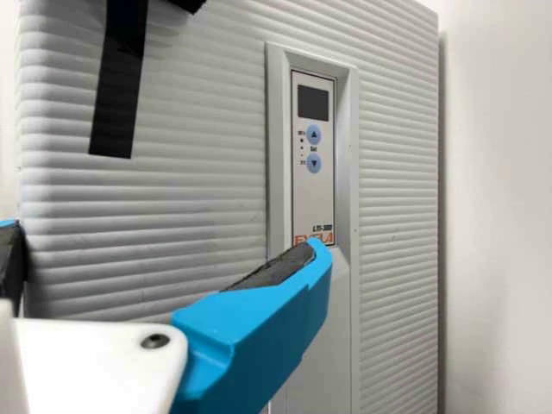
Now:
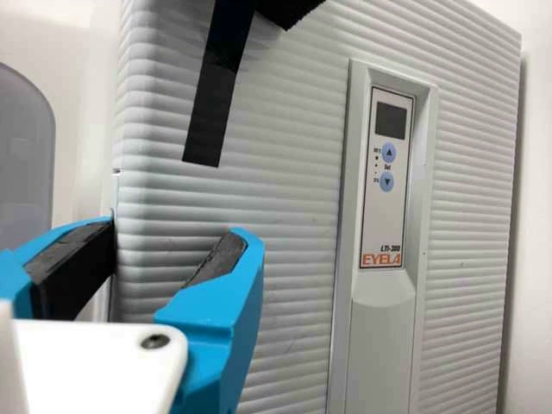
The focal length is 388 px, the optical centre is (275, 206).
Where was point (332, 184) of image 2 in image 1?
[257, 169]
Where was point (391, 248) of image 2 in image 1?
[323, 228]
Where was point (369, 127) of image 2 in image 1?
[291, 110]
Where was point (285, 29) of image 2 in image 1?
[192, 13]
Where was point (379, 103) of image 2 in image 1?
[299, 86]
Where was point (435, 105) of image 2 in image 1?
[357, 86]
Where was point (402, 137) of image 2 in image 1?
[326, 119]
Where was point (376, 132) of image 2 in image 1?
[299, 115]
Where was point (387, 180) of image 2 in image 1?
[314, 162]
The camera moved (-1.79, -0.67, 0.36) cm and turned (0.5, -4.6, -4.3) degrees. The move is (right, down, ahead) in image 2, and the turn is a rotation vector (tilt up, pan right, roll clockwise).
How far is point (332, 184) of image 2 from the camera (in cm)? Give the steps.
Match in image 1: (257, 169)
Lens distortion: small
With the camera's turn undone = (257, 169) rotated by (-0.5, 4.6, 4.3) degrees = (291, 172)
Shift in x = 291 - 332 = -41 px
Pixels from centre = 291 - 275 = 16 px
Depth = (focal length * move right - pixels from centre * move ahead) / shift = (388 * (-1.79) - 16 * 0.36) / (-41) = (-694.52 - 5.76) / (-41) = -700.28 / (-41) = 17.1 cm
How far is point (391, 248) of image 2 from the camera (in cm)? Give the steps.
Match in image 1: (323, 228)
Lens distortion: small
With the camera's turn undone = (323, 228) rotated by (-0.5, 4.6, 4.3) degrees = (353, 236)
Shift in x = 353 - 391 = -38 px
Pixels from centre = 353 - 275 = 78 px
Depth = (focal length * move right - pixels from centre * move ahead) / shift = (388 * (-1.79) - 78 * 0.36) / (-38) = (-694.52 - 28.08) / (-38) = -722.6 / (-38) = 19.0 cm
